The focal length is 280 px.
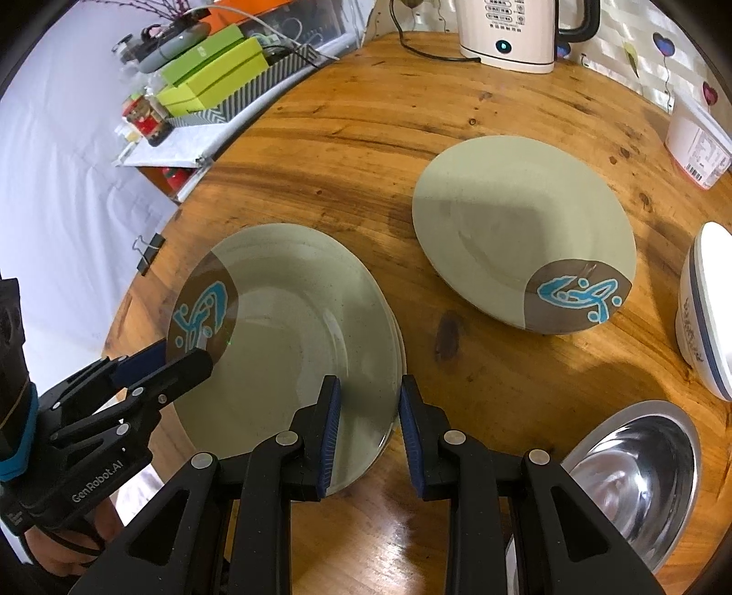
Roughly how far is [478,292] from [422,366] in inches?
1.91

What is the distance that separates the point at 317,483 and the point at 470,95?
33.6 centimetres

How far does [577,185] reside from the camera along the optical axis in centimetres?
14.4

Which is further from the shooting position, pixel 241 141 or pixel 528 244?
pixel 241 141

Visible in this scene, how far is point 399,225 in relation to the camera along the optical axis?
181 mm

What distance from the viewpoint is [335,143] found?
23.5cm

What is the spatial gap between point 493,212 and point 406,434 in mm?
139

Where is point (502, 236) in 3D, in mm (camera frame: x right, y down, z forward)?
(81, -37, 152)

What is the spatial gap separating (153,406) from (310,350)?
88mm

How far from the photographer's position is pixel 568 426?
11.0cm

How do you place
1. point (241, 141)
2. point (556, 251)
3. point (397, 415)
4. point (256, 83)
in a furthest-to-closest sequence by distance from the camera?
point (256, 83) > point (241, 141) > point (556, 251) > point (397, 415)

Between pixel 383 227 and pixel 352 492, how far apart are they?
0.163 metres

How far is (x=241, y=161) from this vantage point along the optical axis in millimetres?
269

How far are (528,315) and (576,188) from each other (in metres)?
0.110

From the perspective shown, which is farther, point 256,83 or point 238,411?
point 256,83

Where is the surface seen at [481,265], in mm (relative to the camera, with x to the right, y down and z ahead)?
(63, -18, 145)

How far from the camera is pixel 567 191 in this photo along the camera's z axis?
5.81 inches

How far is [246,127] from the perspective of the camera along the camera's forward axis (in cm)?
37.4

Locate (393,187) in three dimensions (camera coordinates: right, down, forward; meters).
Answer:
(0.020, -0.081, 0.196)

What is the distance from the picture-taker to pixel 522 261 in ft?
0.467

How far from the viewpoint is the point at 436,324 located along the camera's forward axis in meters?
0.151

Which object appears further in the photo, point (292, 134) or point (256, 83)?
point (256, 83)

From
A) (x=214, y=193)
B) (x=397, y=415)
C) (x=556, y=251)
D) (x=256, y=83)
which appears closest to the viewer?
(x=397, y=415)
